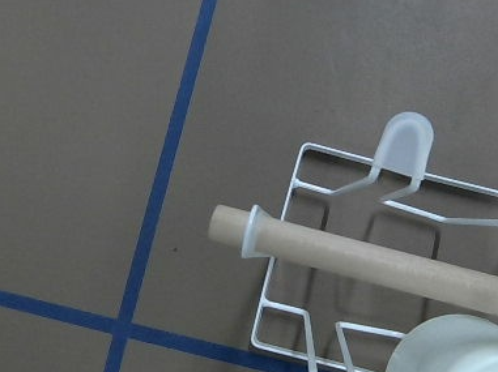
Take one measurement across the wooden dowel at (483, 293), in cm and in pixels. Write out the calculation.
Physical span ≈ 1.3 cm
Opposite edges: (479, 311), (488, 275)
Span in pixels = √((488 − 479)² + (311 − 275)²) = 37 px
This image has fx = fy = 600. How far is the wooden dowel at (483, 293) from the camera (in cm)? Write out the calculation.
Distance = focal length × physical span / span in pixels = 600 × 1.3 / 37 = 21.1 cm
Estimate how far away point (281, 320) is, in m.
0.381
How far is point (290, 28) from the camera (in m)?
0.406
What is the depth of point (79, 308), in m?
0.390
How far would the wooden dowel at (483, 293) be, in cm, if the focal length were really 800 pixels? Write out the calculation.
Distance = focal length × physical span / span in pixels = 800 × 1.3 / 37 = 28.1 cm
